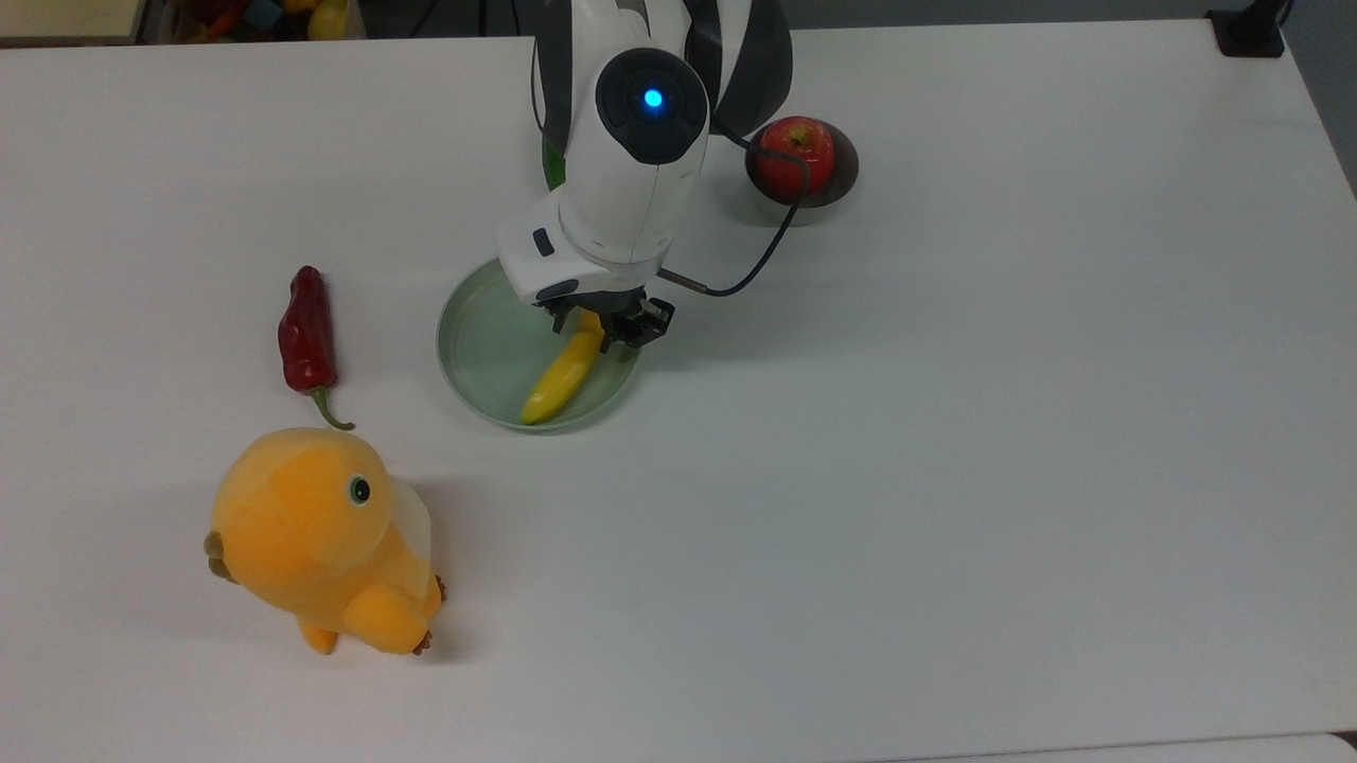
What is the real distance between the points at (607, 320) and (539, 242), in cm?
14.3
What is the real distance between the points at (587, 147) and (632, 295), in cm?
18.6
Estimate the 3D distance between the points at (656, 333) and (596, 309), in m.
0.070
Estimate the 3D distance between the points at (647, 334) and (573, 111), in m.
0.251
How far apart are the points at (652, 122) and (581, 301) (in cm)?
21.6
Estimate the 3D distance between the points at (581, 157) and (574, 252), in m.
0.100
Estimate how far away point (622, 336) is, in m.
0.846
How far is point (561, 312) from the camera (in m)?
0.824
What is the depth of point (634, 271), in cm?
68.2
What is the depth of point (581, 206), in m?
0.618
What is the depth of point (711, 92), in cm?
64.3
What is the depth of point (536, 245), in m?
0.676
